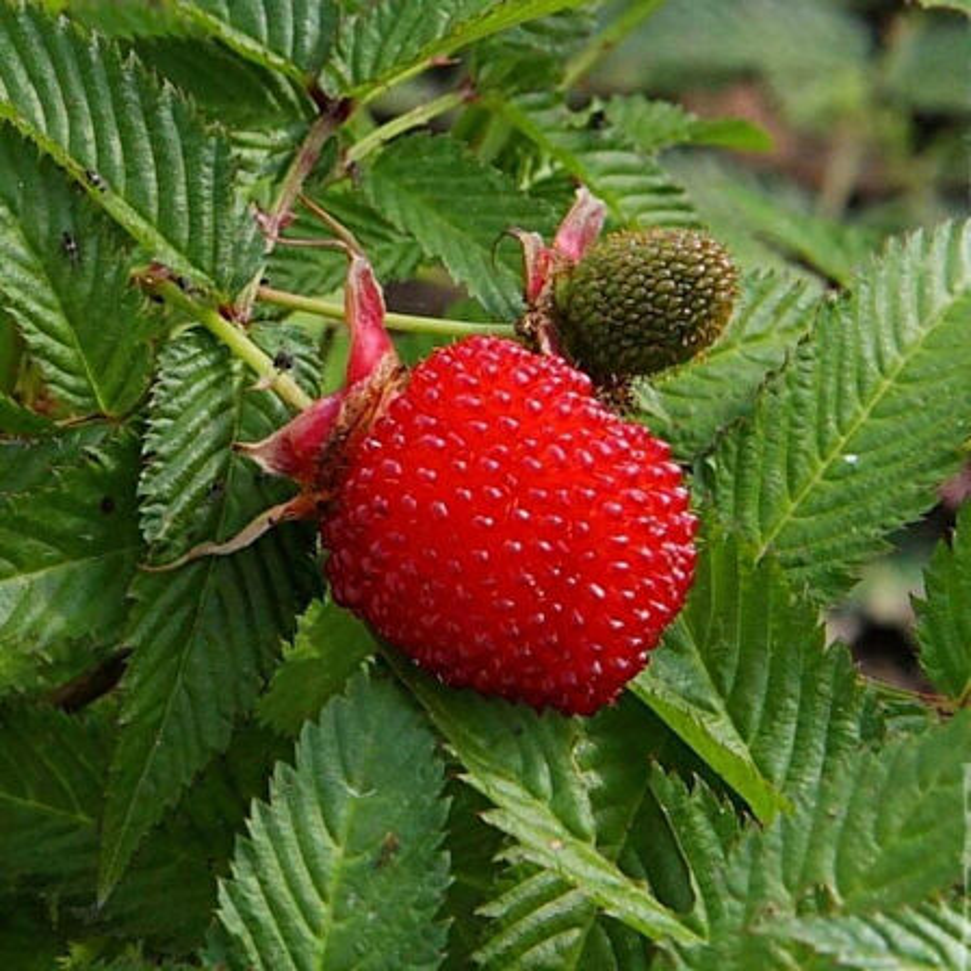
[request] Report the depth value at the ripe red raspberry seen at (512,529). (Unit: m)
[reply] About 0.18 m.
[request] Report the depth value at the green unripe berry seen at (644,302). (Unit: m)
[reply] About 0.20 m.
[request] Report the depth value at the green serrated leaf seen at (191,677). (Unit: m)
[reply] About 0.19 m.
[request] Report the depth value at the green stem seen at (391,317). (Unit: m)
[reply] About 0.20 m.
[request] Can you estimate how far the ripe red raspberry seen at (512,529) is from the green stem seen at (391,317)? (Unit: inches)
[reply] 1 in or so.
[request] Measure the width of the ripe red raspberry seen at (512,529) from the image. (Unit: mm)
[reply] Around 22 mm, I'd say.
